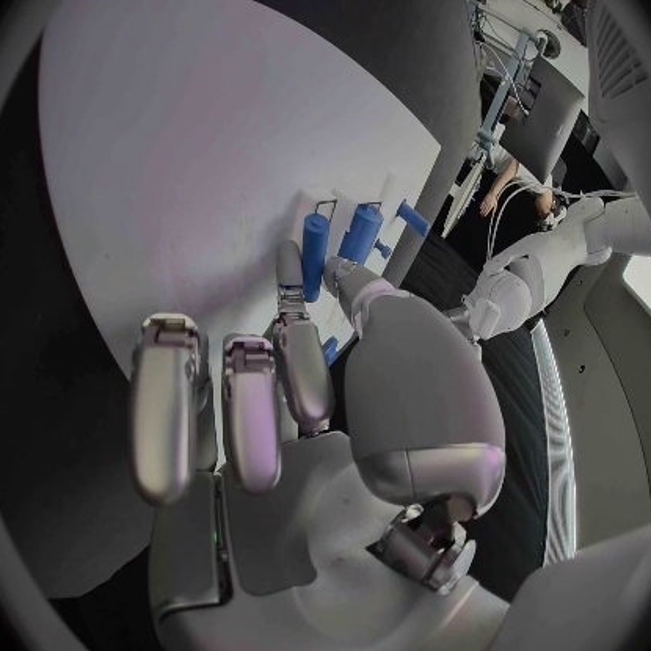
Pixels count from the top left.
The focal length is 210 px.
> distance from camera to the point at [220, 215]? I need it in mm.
80mm.
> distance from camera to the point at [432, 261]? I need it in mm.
2018mm.
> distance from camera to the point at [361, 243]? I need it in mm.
147mm.
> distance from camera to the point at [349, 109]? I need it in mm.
96mm.
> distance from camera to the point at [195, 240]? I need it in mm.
77mm.
